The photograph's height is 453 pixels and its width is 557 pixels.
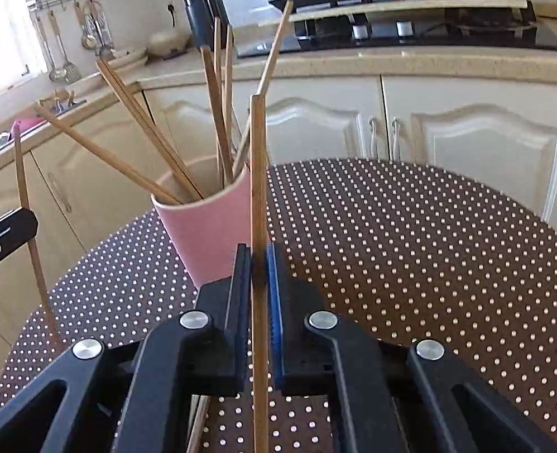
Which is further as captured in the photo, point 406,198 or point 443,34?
point 443,34

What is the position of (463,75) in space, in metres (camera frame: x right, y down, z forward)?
(0.312, -0.234, 0.472)

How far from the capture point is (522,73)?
0.403 m

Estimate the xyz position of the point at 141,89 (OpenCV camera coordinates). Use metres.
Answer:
(-0.457, -0.444, 1.018)

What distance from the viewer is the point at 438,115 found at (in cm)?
55.4

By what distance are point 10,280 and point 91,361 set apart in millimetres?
1074

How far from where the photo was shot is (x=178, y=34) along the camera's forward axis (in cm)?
141.5

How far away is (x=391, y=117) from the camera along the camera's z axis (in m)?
0.610

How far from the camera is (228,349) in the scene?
0.079 metres

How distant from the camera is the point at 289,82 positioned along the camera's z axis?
0.695 m

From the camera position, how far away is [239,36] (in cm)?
117.9

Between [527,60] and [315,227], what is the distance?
1.407ft

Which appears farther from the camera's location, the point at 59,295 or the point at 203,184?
the point at 59,295

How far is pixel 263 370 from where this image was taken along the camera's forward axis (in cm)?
11.7

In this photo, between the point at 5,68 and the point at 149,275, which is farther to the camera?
the point at 5,68

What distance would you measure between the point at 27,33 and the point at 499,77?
5.713 ft

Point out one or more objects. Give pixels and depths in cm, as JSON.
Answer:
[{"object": "table", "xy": [424, 270], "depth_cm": 28.3}]

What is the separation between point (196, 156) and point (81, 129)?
388mm
